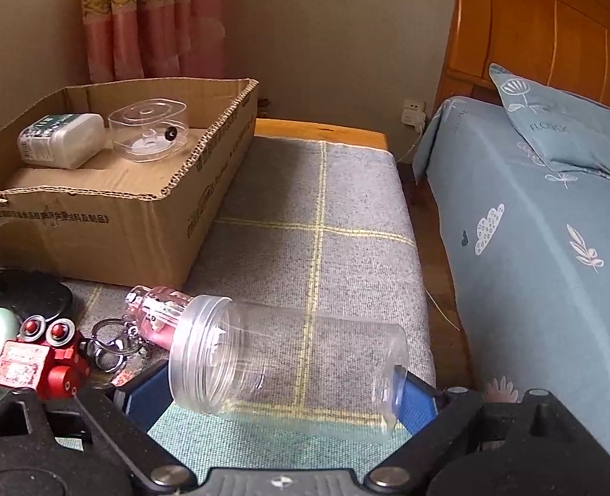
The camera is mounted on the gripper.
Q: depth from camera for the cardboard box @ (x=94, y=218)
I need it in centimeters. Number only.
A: 19.1
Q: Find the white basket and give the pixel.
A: no white basket visible
